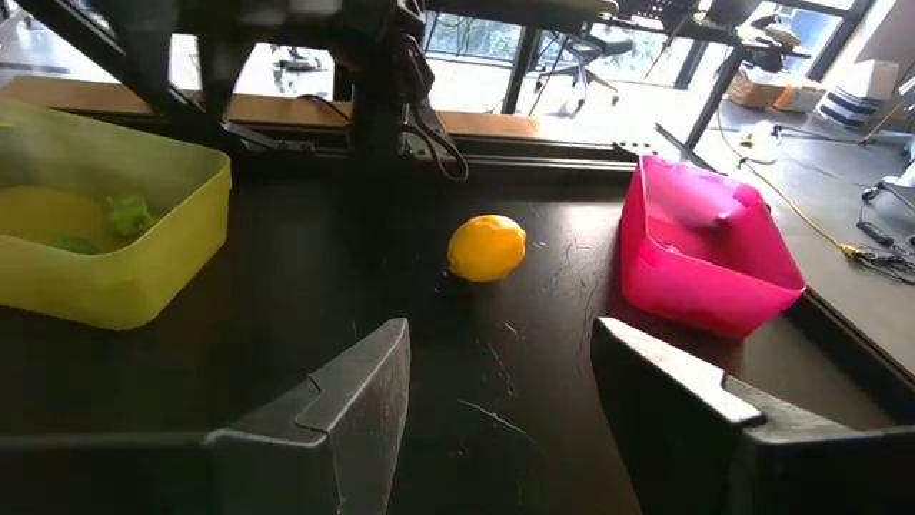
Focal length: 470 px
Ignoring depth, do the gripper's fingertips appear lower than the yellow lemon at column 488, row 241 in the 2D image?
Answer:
yes
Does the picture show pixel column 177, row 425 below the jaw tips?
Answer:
yes
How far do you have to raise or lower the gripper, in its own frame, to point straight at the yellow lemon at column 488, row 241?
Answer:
5.4 cm down
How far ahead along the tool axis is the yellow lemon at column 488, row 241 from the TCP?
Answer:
23.5 cm
